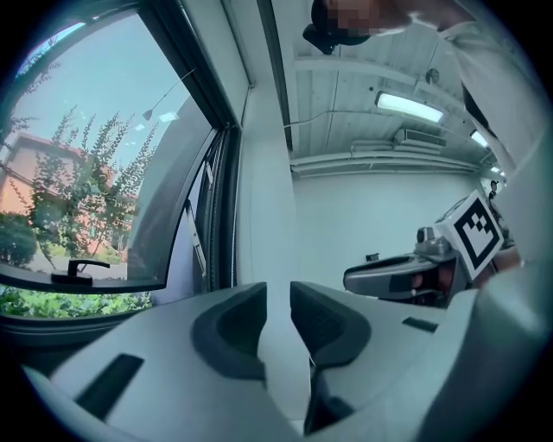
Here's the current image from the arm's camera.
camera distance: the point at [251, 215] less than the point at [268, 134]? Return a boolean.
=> true
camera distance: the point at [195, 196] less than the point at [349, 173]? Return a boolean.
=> true
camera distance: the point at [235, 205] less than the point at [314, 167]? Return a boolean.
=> true
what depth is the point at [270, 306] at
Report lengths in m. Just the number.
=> 0.373
